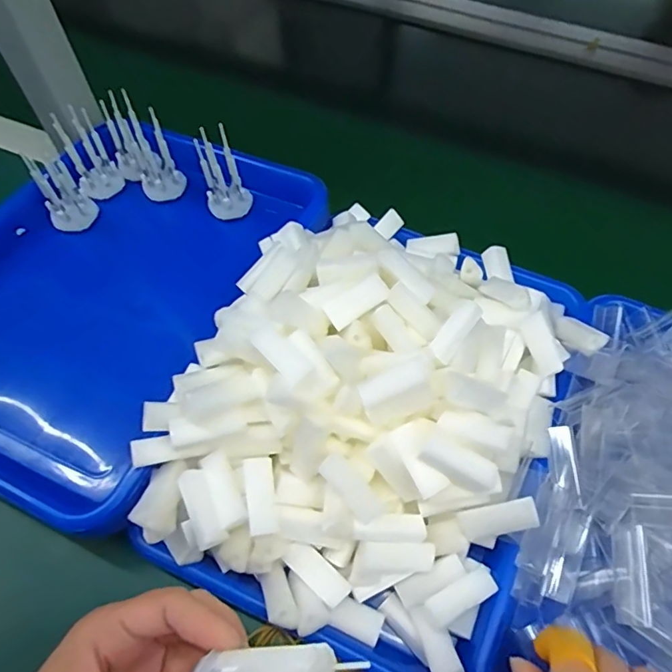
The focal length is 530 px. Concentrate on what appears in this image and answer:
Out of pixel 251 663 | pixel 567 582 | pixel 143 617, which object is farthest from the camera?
pixel 567 582

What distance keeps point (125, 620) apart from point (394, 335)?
0.775 feet

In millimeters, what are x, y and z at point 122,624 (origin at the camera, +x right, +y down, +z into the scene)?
(-102, 138, 252)

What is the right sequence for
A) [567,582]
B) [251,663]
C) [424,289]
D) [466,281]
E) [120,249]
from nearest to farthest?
[251,663] → [567,582] → [424,289] → [466,281] → [120,249]

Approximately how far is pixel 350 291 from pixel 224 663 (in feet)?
0.754

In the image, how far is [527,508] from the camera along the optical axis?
307 mm

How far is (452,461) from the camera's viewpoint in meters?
0.311

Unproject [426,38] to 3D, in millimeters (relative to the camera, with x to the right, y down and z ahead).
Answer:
(219, -713, 1279)

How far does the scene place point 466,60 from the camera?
1.292 m

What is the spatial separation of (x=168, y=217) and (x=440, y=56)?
1081mm

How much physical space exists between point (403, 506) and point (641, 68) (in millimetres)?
731

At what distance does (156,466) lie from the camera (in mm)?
336

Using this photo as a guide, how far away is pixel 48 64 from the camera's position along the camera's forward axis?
0.528 m

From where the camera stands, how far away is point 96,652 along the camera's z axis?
0.812ft

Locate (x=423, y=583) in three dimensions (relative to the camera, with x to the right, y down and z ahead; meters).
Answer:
(0.056, 0.158, 0.326)

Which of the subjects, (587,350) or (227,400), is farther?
(587,350)

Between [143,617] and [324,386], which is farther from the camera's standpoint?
[324,386]

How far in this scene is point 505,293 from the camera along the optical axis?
16.56 inches

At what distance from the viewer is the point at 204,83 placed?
0.958m

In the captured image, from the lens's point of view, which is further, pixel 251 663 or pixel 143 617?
pixel 143 617

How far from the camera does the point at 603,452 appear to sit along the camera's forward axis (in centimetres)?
34.0

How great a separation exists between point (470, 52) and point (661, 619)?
4.225 feet

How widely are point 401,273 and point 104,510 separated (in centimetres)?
24.8
